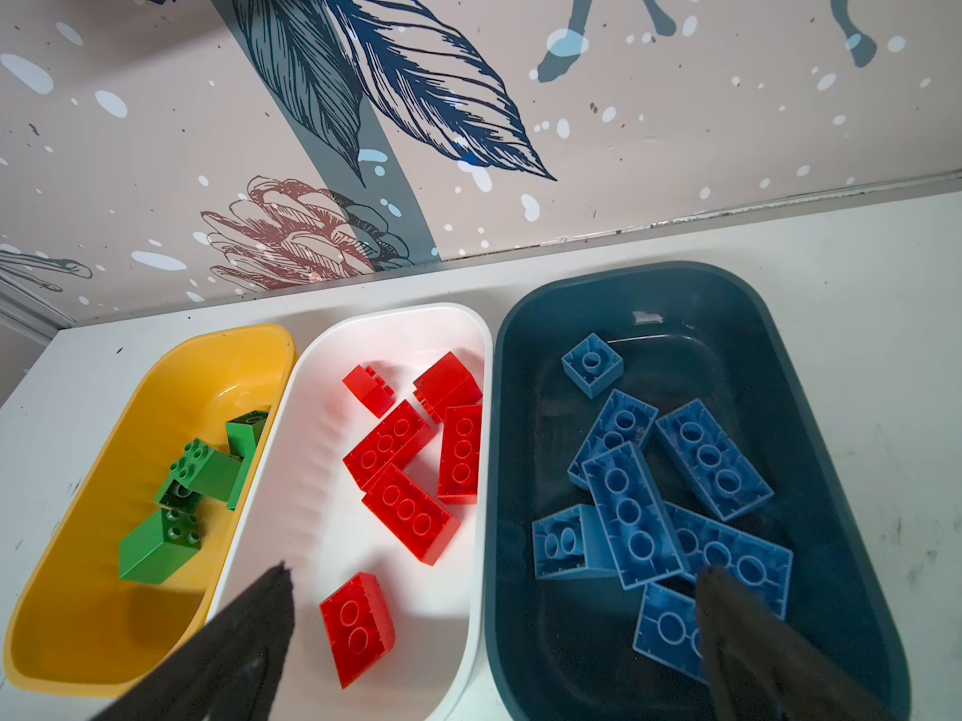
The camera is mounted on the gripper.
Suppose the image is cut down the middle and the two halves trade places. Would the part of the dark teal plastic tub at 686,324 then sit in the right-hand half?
No
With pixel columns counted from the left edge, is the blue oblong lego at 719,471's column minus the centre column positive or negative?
Positive
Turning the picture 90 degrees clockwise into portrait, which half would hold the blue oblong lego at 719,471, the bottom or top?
Bottom
